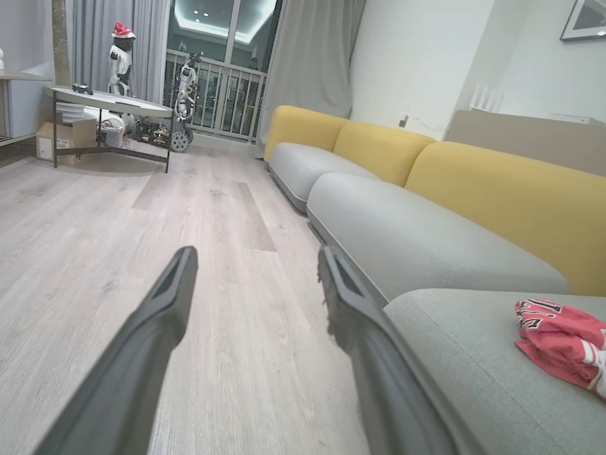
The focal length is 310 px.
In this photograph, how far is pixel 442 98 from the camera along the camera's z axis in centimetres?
228.0

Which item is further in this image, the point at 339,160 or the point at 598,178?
the point at 339,160

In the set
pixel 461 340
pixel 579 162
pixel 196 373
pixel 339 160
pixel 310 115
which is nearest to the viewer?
pixel 461 340

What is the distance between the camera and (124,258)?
1079 mm

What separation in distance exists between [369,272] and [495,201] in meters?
0.71

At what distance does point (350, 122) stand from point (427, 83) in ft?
2.56

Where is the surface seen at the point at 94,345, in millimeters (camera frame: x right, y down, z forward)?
(-513, 294, 707)

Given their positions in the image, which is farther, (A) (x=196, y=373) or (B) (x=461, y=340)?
(A) (x=196, y=373)

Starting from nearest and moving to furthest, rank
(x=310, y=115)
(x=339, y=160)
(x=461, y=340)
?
(x=461, y=340) → (x=339, y=160) → (x=310, y=115)

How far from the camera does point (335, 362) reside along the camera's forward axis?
0.91 meters

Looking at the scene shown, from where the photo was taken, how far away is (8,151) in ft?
5.77

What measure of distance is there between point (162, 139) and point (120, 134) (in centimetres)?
47.1

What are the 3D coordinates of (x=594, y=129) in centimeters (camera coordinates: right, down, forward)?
(121.8, -40.8, 136.0)

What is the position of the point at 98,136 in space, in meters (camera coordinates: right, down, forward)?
(-1.634, -0.728, 2.265)

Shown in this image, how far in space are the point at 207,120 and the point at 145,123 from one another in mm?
899

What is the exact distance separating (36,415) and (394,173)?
2.06 meters

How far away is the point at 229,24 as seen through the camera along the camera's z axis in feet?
11.47

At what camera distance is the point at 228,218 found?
5.558 ft

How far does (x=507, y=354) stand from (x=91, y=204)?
1.66m

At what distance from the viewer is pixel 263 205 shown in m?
2.07

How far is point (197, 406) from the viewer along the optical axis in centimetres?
65.9

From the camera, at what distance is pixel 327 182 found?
176.0cm
